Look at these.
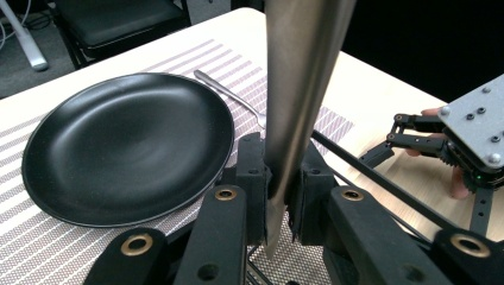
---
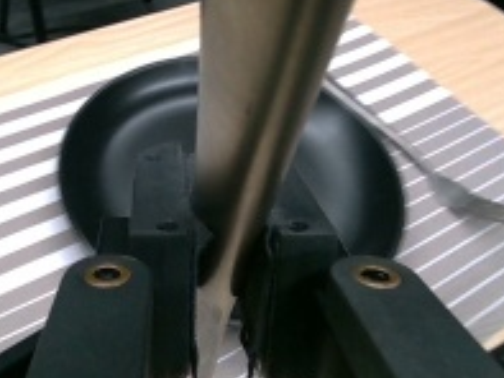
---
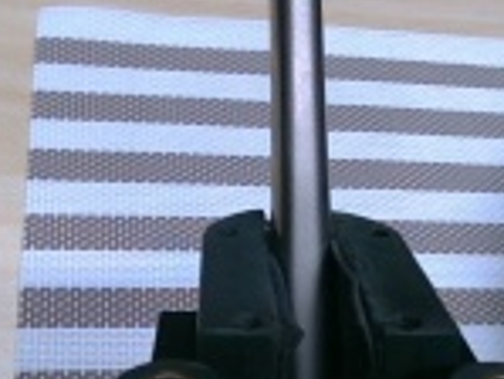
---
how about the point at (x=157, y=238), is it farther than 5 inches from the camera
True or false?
true
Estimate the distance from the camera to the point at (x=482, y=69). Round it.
10 inches
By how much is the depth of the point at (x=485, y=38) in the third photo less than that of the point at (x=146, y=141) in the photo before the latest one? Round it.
4 inches
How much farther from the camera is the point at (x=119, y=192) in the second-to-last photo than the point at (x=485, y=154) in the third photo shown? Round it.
4 inches
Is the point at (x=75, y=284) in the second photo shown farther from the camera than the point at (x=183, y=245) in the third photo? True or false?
false
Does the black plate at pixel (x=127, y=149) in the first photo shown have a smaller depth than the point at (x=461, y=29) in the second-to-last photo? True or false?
true
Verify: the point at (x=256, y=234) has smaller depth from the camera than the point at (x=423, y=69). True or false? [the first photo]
true
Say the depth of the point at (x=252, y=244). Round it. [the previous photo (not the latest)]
3 inches
